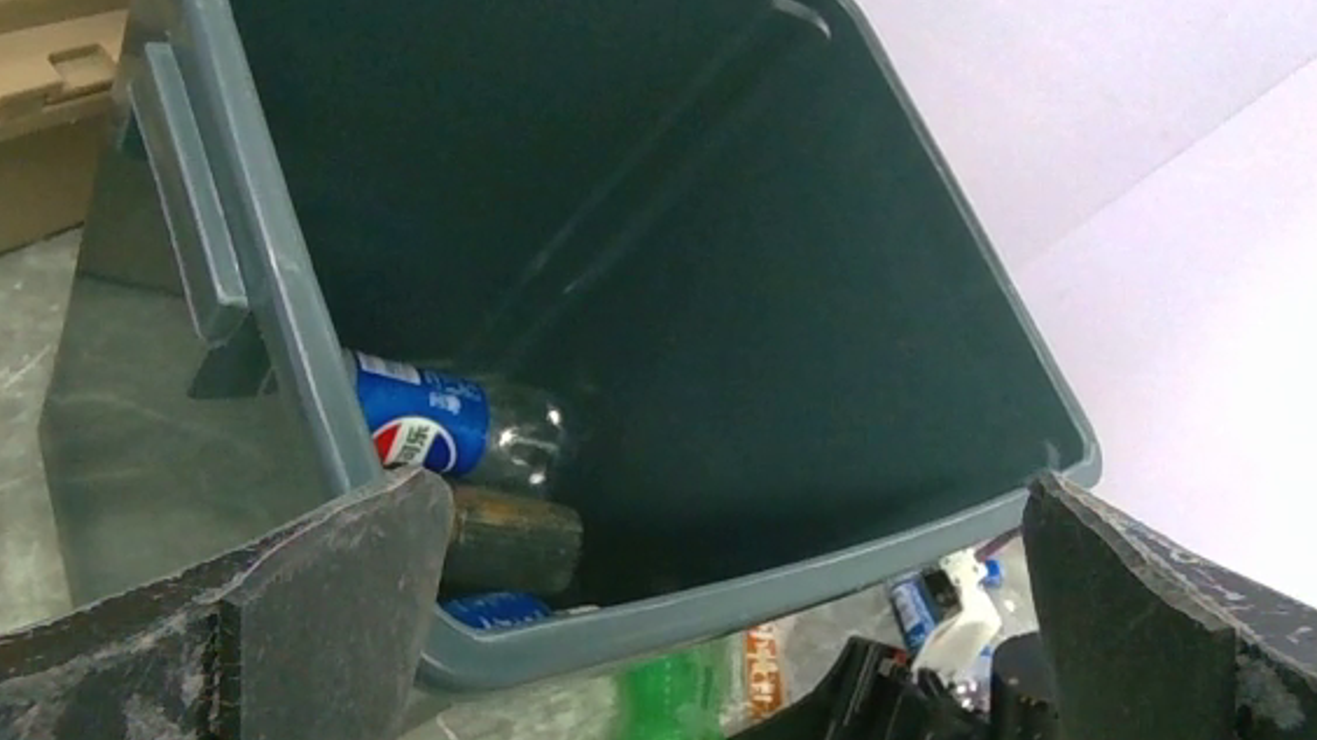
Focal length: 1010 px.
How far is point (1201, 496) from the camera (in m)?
0.926
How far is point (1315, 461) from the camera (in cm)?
85.7
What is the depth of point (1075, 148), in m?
0.981
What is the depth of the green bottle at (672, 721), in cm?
59.6
